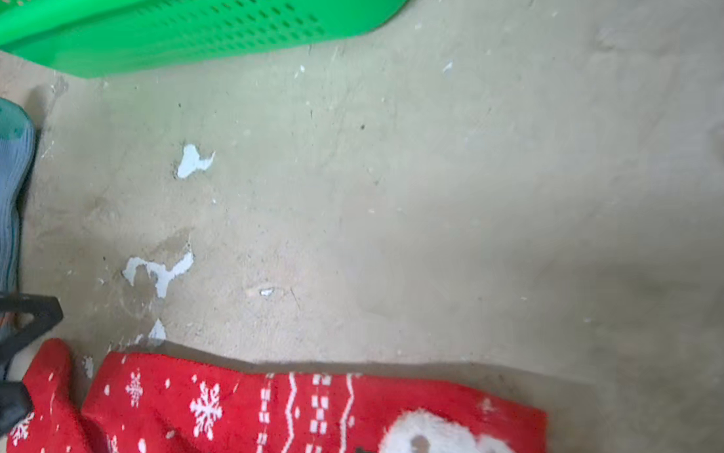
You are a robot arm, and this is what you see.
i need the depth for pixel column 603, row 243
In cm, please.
The depth is 15.7 cm.

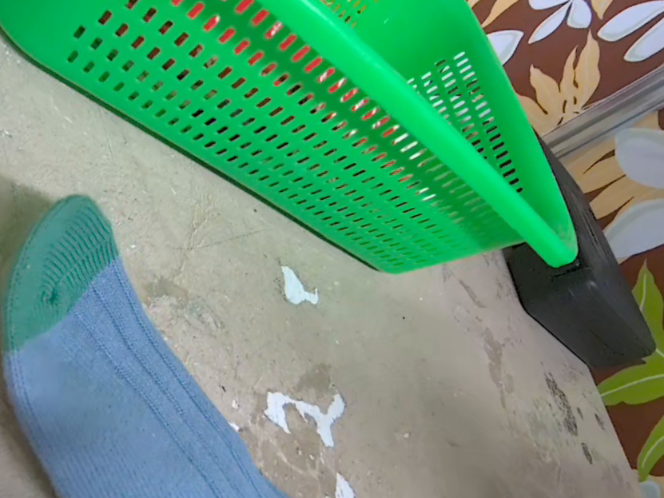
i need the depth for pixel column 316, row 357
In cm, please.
The depth is 28.2 cm.

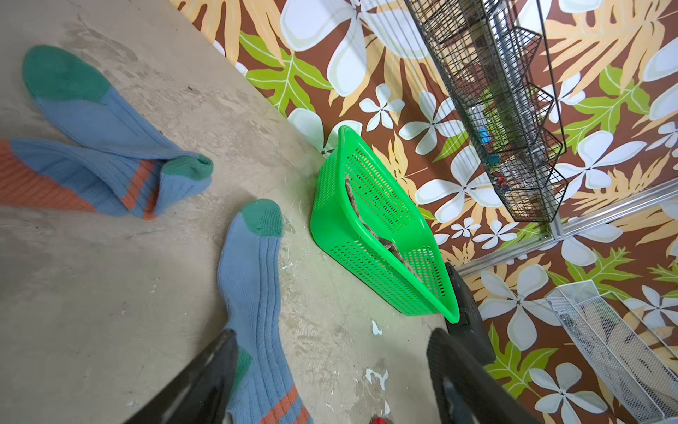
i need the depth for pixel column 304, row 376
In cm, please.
The depth is 25.1 cm.

